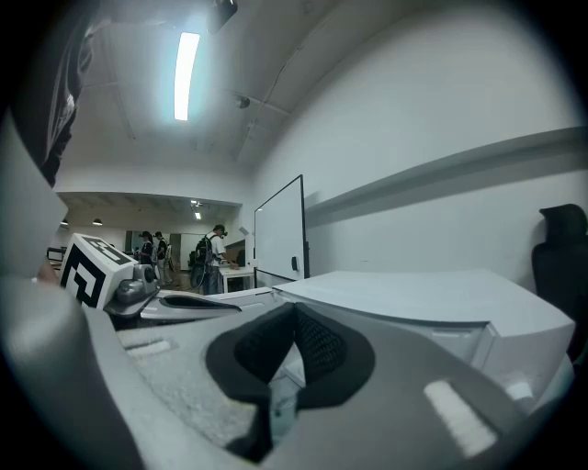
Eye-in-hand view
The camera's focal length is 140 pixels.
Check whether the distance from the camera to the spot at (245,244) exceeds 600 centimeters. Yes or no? no
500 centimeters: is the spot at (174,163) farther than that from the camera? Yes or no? no
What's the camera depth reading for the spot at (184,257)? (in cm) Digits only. 515
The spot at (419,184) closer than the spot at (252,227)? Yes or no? yes
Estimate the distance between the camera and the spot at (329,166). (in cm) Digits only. 109
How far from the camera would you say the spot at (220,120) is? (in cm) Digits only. 176
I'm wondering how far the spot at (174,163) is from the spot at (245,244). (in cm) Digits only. 232
